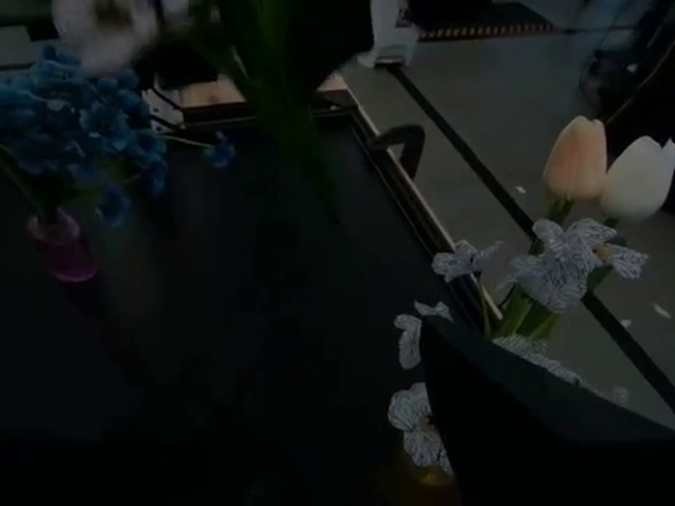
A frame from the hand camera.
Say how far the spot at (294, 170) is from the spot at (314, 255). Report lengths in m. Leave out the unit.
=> 0.173
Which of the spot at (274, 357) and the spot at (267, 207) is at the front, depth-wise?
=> spot at (274, 357)
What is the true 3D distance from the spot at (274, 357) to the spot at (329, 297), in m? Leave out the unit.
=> 0.103
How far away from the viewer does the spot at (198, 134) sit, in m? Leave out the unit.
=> 0.728
